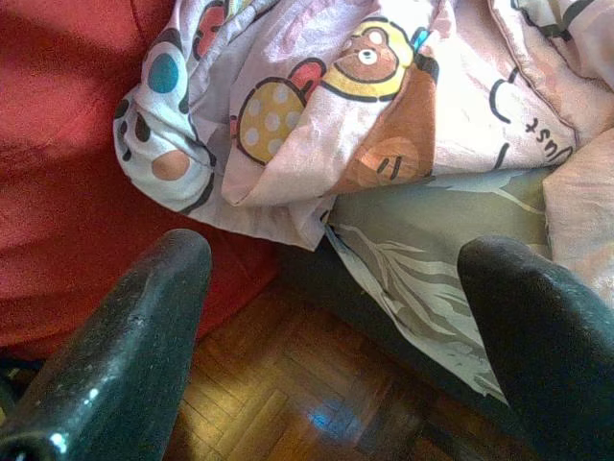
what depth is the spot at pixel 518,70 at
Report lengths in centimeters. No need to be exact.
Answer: 29 cm
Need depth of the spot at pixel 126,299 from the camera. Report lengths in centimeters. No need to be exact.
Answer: 7 cm
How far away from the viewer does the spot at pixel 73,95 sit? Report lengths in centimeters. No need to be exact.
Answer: 27 cm
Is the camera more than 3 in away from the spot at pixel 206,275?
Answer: yes
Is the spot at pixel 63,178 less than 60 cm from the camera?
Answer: yes
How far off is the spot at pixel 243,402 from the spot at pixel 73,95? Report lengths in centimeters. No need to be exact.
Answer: 50 cm
